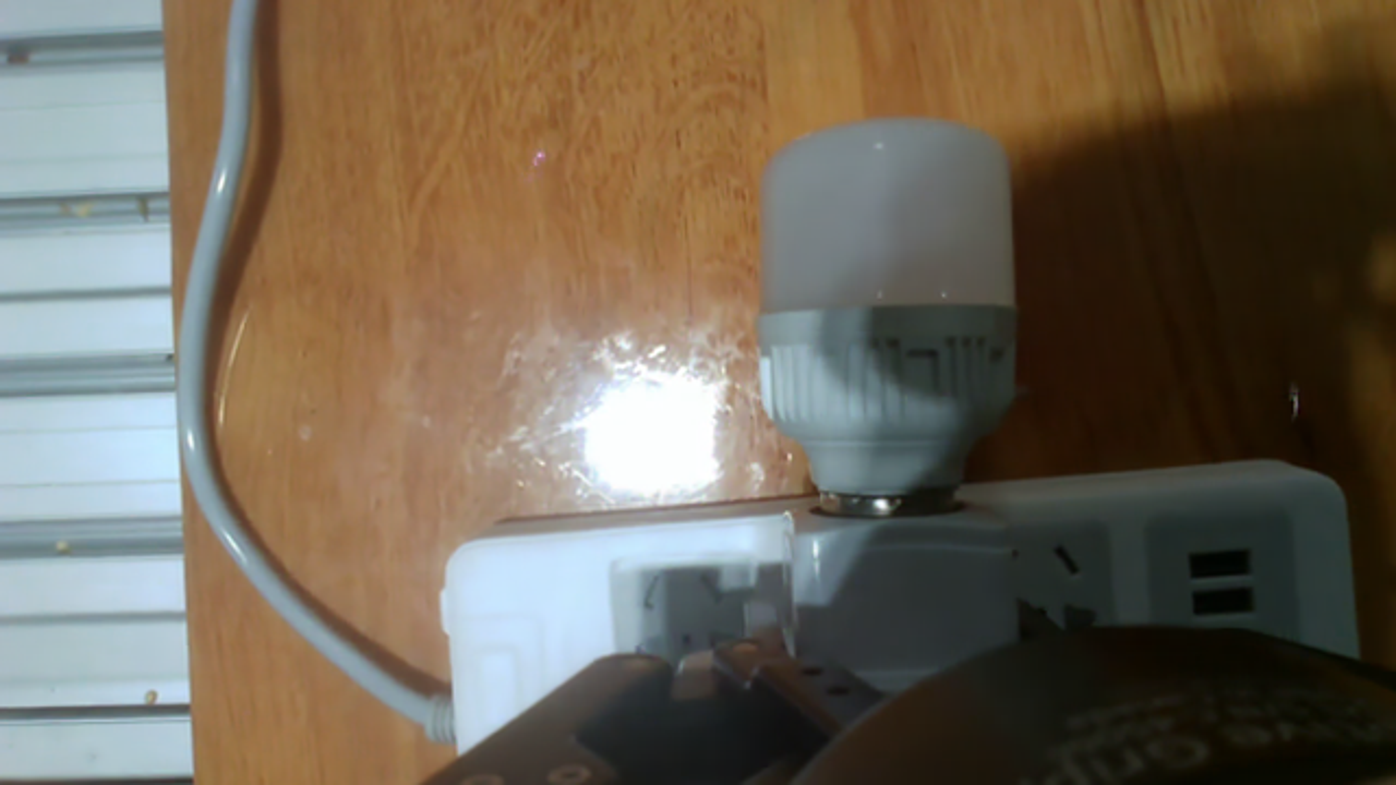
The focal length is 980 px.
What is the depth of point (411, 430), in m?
0.270
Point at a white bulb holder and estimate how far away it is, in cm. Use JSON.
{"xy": [888, 319], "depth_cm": 17.1}
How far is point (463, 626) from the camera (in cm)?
24.0
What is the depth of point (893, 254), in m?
0.172
